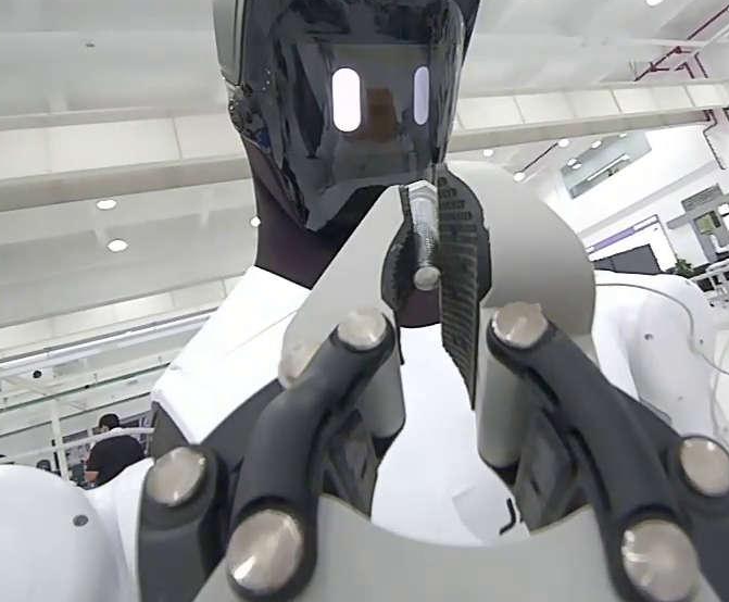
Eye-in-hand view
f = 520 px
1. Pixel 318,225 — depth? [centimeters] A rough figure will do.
35 centimeters
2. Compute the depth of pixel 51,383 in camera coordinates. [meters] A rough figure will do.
6.48 meters
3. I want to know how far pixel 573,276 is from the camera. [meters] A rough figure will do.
0.09 meters
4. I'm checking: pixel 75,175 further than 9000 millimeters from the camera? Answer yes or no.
no
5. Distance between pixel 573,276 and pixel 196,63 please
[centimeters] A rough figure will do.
534 centimeters
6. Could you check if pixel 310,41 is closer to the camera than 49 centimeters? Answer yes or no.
yes
